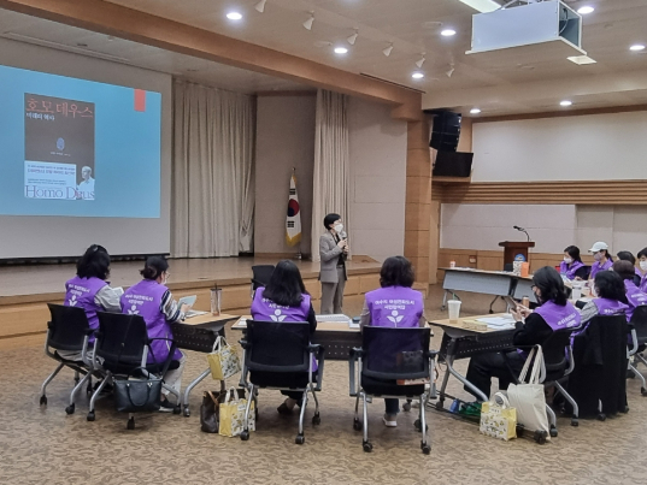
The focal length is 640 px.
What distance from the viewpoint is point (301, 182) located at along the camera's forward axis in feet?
43.1

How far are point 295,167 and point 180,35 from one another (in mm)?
5253

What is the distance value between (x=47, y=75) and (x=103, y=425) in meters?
7.07

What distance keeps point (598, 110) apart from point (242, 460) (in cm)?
1049

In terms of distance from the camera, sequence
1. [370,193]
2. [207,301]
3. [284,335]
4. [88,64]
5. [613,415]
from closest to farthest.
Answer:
[284,335]
[613,415]
[207,301]
[88,64]
[370,193]

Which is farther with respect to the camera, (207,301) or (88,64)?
(88,64)

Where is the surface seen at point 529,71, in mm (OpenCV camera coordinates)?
(3252, -2701, 9945)

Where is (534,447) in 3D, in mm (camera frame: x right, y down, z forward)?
(1360, 1321, 4062)

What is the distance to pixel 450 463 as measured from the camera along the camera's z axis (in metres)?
3.76

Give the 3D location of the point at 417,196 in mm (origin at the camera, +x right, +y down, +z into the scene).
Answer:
(1779, -865, 12008)

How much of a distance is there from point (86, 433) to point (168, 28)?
215 inches

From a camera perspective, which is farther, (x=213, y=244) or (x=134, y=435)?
(x=213, y=244)

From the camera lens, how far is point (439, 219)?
14.0 metres

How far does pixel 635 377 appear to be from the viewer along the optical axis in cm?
590

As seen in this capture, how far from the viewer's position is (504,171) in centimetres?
1298

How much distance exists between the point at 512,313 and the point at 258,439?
2.03 m

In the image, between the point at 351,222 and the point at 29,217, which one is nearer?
the point at 29,217

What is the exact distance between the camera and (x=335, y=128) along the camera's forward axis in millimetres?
12377

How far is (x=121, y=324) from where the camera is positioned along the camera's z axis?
14.3 feet

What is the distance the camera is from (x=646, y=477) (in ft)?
11.7

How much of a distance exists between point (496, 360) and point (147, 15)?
5.90m

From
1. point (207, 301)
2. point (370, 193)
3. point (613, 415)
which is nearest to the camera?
point (613, 415)

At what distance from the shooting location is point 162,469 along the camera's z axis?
3614mm
